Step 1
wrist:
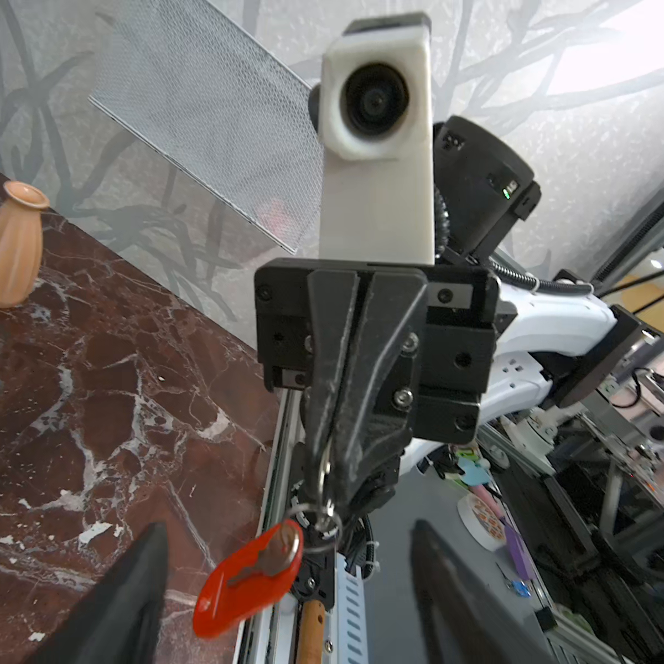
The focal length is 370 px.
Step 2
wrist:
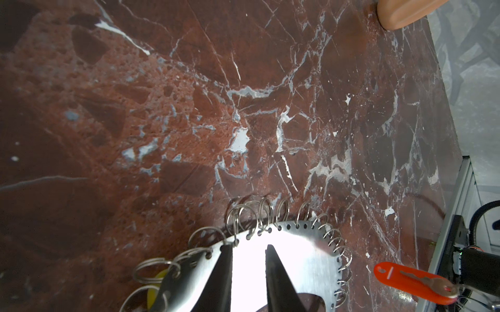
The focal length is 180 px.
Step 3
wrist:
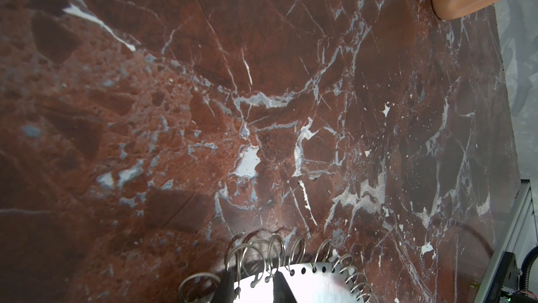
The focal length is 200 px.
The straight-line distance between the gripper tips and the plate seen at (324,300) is 8.3 centimetres.
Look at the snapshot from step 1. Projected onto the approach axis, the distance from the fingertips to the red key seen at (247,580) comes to 0.8 centimetres.
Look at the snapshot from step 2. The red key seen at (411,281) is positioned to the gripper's right.
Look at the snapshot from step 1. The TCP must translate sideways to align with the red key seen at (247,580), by 1.1 centimetres to the left.
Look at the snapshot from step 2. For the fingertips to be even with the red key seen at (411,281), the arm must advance 1.7 centimetres.
